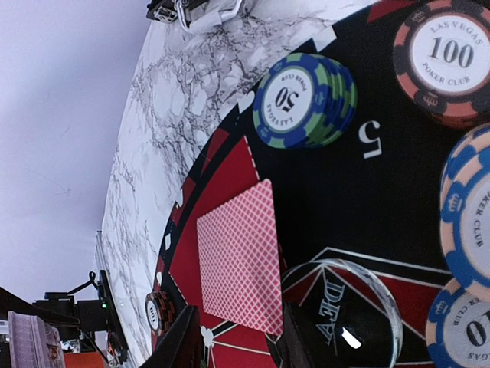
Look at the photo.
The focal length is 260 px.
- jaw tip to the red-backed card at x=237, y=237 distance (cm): 5
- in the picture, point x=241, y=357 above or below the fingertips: below
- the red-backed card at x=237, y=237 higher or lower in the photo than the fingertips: higher
